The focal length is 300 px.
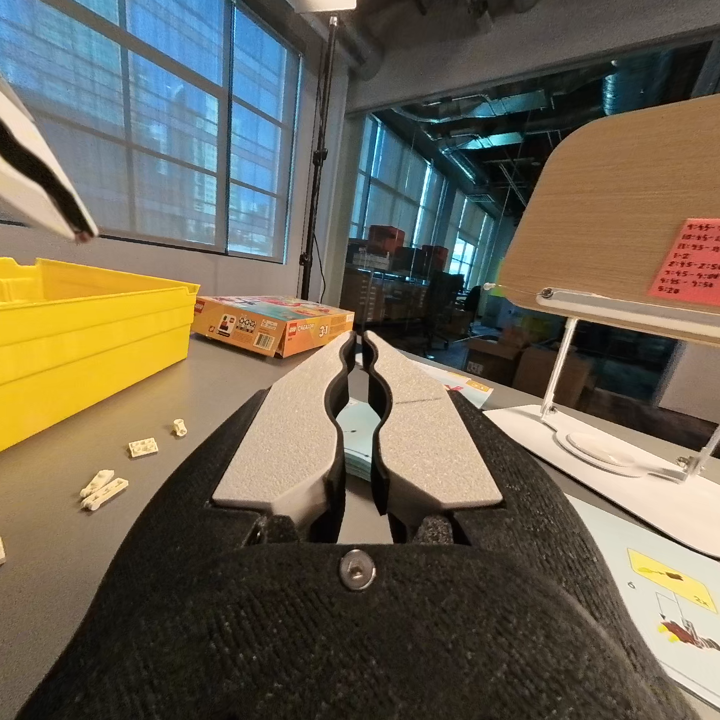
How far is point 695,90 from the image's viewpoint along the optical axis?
236.3 cm

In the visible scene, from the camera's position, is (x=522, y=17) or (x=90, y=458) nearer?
(x=90, y=458)

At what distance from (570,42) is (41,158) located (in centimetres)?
319.4

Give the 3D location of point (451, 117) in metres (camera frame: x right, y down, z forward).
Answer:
(1.032, -2.733, 3.401)

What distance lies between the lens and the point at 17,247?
197.5 cm

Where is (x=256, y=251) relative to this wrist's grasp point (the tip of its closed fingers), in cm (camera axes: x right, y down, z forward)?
(-115.2, -119.4, 321.7)

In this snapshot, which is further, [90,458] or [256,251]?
[256,251]

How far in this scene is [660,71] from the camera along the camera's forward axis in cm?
255.6

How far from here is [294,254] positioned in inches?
144.59

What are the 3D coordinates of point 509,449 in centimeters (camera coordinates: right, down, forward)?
(3.8, 2.3, 7.6)

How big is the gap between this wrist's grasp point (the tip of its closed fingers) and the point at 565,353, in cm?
34.2

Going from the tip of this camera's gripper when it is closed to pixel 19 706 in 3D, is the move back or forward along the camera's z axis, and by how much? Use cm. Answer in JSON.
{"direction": "back", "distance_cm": 5.0}

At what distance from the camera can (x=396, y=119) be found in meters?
4.055

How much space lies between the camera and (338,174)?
3550mm

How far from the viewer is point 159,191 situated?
2.549 meters

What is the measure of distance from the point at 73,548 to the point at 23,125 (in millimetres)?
229

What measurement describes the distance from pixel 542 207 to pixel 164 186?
3.152 meters

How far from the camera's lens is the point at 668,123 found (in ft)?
1.026

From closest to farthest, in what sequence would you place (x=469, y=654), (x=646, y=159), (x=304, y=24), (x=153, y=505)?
(x=469, y=654)
(x=153, y=505)
(x=646, y=159)
(x=304, y=24)

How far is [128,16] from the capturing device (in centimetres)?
211.6

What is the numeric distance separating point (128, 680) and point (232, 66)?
3906 mm

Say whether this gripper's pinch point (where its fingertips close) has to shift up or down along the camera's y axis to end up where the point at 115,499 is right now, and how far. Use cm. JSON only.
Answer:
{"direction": "down", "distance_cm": 10.0}

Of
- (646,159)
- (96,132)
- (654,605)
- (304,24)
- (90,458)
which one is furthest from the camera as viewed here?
(304,24)

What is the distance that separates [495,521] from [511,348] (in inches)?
120.07

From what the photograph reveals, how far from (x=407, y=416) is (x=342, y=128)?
423.8 cm

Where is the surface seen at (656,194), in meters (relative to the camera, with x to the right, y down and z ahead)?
(0.302, -0.169, 0.308)

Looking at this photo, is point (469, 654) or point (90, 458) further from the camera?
point (90, 458)
